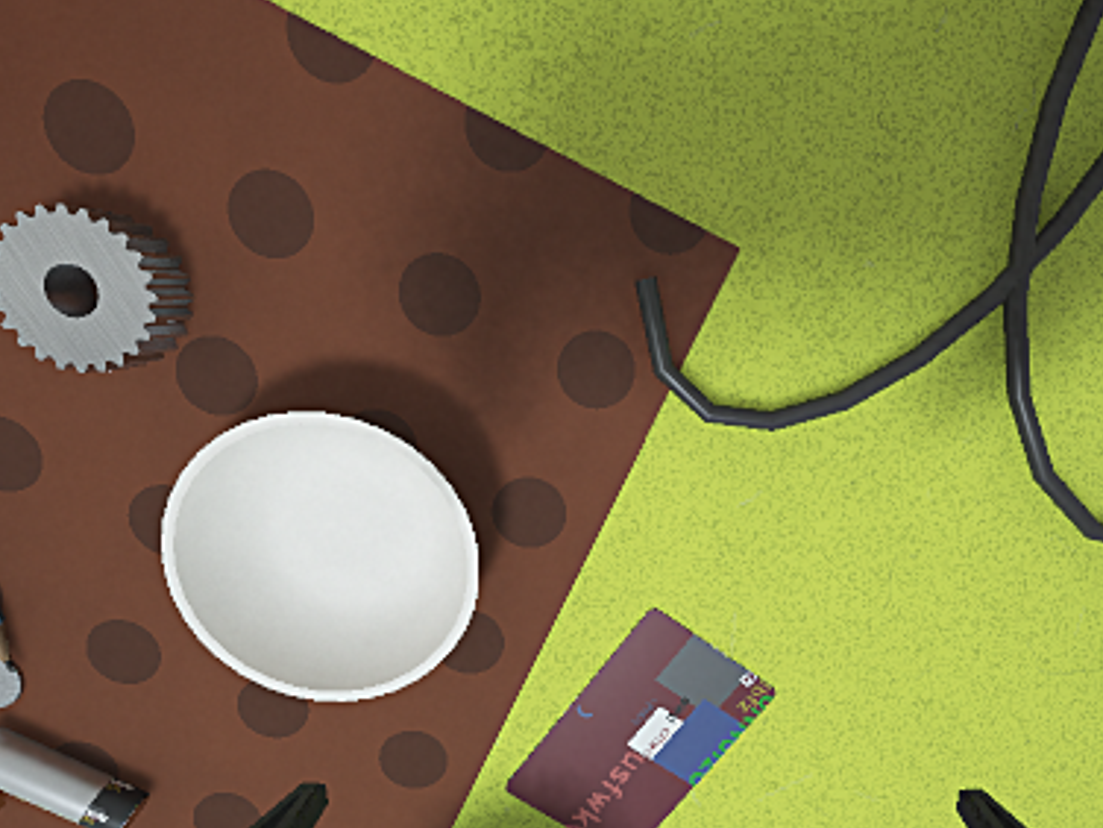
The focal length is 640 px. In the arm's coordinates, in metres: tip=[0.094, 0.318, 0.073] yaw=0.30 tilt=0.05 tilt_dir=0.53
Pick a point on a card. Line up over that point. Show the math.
Card: at (640, 735)
Going straight down, the gripper lands at: (627, 554)
Error right in the image: about 0.004 m
Error up in the image: about -0.065 m
Image right, in the arm's axes = (cos(yaw), sin(yaw)) = (cos(0.30), sin(0.30)) = (0.955, 0.296)
Image up, in the arm's axes = (-sin(yaw), cos(yaw)) = (-0.296, 0.955)
Move = error right * image right + error up * image up = 0.004 * (0.955, 0.296) + (-0.065) * (-0.296, 0.955) = (0.023, -0.061) m
New position = tip + move = (0.094, 0.318) + (0.023, -0.061) = (0.117, 0.257) m
Length of the move = sqrt(0.023^2 + (-0.061)^2) = 0.065 m
Already lined up (within 0.02 m)? 0.065 >= 0.02, so no
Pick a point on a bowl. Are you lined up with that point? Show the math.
Bowl: at (321, 556)
Going straight down, the gripper lands at: (627, 554)
Error right in the image: about -0.093 m
Error up in the image: about 0.003 m
Image right, in the arm's axes = (cos(yaw), sin(yaw)) = (cos(0.30), sin(0.30)) = (0.955, 0.296)
Image up, in the arm's axes = (-sin(yaw), cos(yaw)) = (-0.296, 0.955)
Move = error right * image right + error up * image up = -0.093 * (0.955, 0.296) + 0.003 * (-0.296, 0.955) = (-0.090, -0.025) m
New position = tip + move = (0.094, 0.318) + (-0.090, -0.025) = (0.004, 0.293) m
Length of the move = sqrt((-0.090)^2 + (-0.025)^2) = 0.093 m
Lined up (within 0.02 m)? 0.093 >= 0.02, so no
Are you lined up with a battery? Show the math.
Battery: at (54, 782)
Going straight down, the gripper lands at: (627, 554)
Error right in the image: about -0.180 m
Error up in the image: about -0.069 m
Image right, in the arm's axes = (cos(yaw), sin(yaw)) = (cos(0.30), sin(0.30)) = (0.955, 0.296)
Image up, in the arm's axes = (-sin(yaw), cos(yaw)) = (-0.296, 0.955)
Move = error right * image right + error up * image up = -0.180 * (0.955, 0.296) + (-0.069) * (-0.296, 0.955) = (-0.151, -0.119) m
New position = tip + move = (0.094, 0.318) + (-0.151, -0.119) = (-0.057, 0.199) m
Length of the move = sqrt((-0.151)^2 + (-0.119)^2) = 0.192 m
Lined up (within 0.02 m)? 0.192 >= 0.02, so no
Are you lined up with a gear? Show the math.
Gear: at (66, 295)
Going straight down, the gripper lands at: (627, 554)
Error right in the image: about -0.149 m
Error up in the image: about 0.080 m
Image right, in the arm's axes = (cos(yaw), sin(yaw)) = (cos(0.30), sin(0.30)) = (0.955, 0.296)
Image up, in the arm's axes = (-sin(yaw), cos(yaw)) = (-0.296, 0.955)
Move = error right * image right + error up * image up = -0.149 * (0.955, 0.296) + 0.080 * (-0.296, 0.955) = (-0.166, 0.032) m
New position = tip + move = (0.094, 0.318) + (-0.166, 0.032) = (-0.072, 0.350) m
Length of the move = sqrt((-0.166)^2 + 0.032^2) = 0.169 m
Lined up (within 0.02 m)? 0.169 >= 0.02, so no
